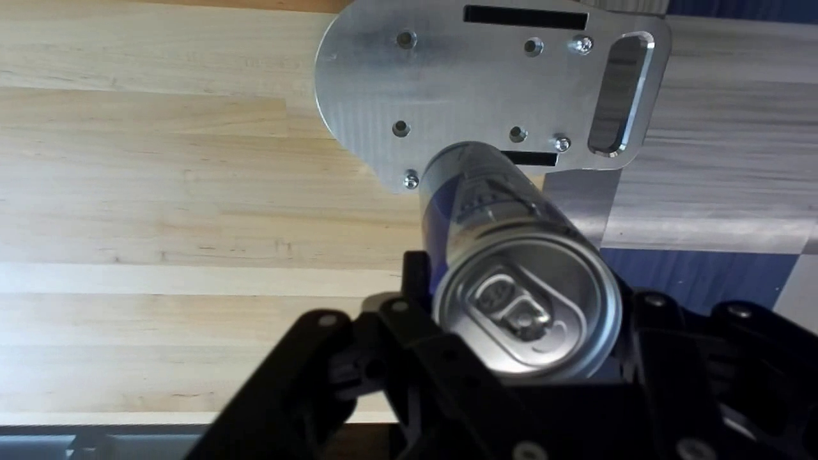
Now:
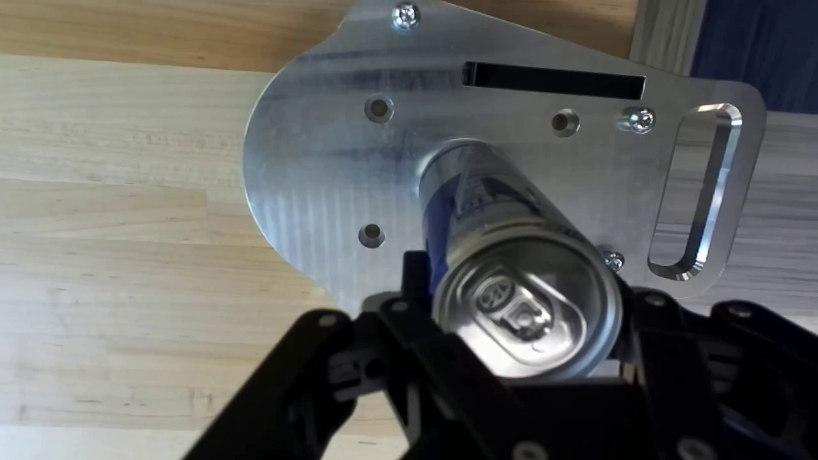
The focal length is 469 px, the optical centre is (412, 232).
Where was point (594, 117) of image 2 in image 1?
[553, 43]
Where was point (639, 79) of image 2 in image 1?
[584, 15]
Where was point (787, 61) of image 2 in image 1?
out of view
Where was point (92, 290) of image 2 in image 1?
[208, 170]
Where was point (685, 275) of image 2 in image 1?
[612, 153]
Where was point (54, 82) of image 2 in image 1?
[180, 22]
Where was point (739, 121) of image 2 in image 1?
[652, 44]
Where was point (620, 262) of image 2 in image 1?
[567, 144]
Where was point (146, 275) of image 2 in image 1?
[245, 159]
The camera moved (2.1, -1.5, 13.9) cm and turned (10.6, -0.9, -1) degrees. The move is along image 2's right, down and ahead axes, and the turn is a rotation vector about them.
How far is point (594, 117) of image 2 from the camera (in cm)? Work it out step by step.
Same point in image 1: (553, 43)
Lens distortion: small
Without the rotation = (553, 43) rotated by (-10.6, 0.9, 1) degrees = (556, 140)
Parallax in x = 556 - 594 = -38 px
Pixels from centre = 556 - 412 = 144 px
Depth = (focal length * move right - pixels from centre * move ahead) / parallax = (469 * 2.1 - 144 * 13.9) / (-38) = (984.9 - 2001.6) / (-38) = -1016.7 / (-38) = 26.8 cm
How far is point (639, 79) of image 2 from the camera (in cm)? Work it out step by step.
Same point in image 1: (584, 15)
Lens distortion: small
Without the rotation = (584, 15) rotated by (-10.6, 0.9, 1) degrees = (584, 115)
Parallax in x = 584 - 639 = -55 px
Pixels from centre = 584 - 412 = 172 px
Depth = (focal length * move right - pixels from centre * move ahead) / parallax = (469 * 2.1 - 172 * 13.9) / (-55) = (984.9 - 2390.8) / (-55) = -1405.9 / (-55) = 25.6 cm
